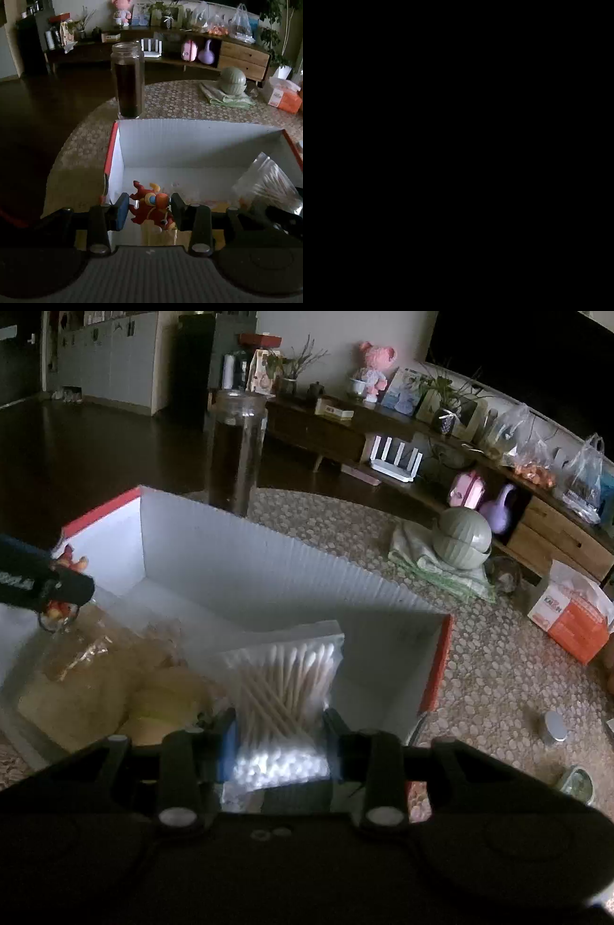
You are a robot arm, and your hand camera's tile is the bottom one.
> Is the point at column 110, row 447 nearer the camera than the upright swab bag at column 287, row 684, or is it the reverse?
upright swab bag at column 287, row 684
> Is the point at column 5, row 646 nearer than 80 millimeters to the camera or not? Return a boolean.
false
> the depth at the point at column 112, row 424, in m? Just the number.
2.211
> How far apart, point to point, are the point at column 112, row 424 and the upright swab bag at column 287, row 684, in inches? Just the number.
119.3
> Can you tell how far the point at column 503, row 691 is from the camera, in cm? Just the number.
33.9
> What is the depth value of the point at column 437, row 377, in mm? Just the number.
1448
